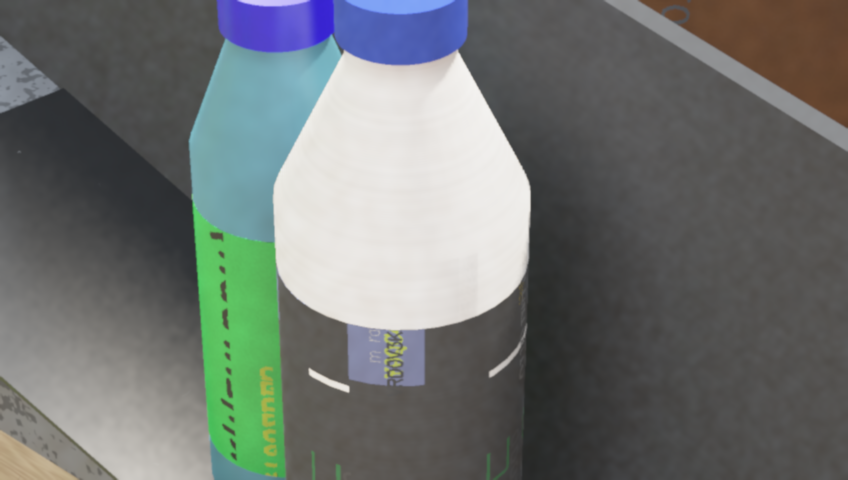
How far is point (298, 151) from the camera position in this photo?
0.533m

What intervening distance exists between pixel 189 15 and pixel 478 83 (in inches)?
6.25

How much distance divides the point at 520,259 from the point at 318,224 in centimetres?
5.0

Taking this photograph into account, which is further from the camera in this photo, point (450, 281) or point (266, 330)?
point (266, 330)

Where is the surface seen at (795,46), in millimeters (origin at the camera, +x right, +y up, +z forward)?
(123, 64, 763)

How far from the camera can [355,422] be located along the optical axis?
547 millimetres

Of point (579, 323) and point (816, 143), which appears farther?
point (579, 323)

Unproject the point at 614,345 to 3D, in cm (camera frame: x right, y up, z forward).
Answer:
(4.8, -2.7, 58.5)

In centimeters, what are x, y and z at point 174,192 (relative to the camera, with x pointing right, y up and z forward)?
(-8.4, 1.6, 77.5)

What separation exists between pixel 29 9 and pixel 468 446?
34.5cm

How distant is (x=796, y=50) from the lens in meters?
0.764

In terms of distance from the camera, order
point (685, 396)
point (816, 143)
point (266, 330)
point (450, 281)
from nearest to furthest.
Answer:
point (816, 143) → point (450, 281) → point (685, 396) → point (266, 330)

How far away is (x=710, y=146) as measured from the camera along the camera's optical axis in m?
0.523

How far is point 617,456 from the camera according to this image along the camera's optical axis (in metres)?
0.602

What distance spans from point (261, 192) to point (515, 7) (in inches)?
3.10

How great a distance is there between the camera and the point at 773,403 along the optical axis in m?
0.536

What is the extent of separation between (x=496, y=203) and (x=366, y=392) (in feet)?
0.182

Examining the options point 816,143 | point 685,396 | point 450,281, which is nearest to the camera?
point 816,143

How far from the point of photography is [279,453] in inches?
24.68

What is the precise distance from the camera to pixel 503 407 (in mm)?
558

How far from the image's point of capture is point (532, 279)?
60.7 cm

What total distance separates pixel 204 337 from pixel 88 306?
0.355ft

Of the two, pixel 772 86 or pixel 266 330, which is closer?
pixel 772 86
